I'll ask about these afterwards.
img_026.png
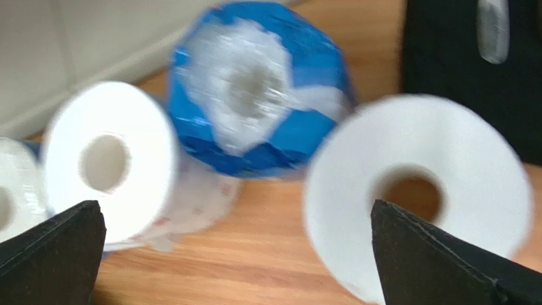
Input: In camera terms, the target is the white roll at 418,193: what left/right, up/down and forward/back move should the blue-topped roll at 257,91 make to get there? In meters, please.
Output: 0.083 metres right, 0.056 metres down and 0.023 metres back
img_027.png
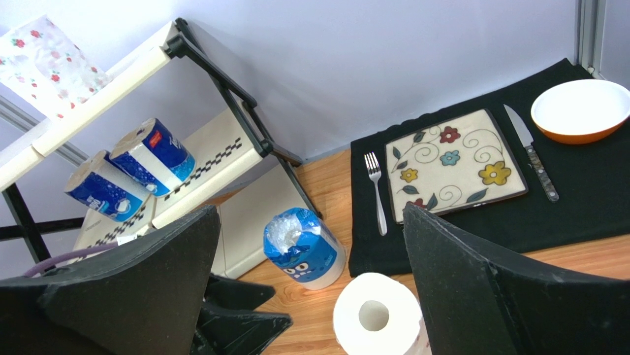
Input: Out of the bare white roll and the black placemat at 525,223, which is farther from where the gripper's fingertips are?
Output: the black placemat
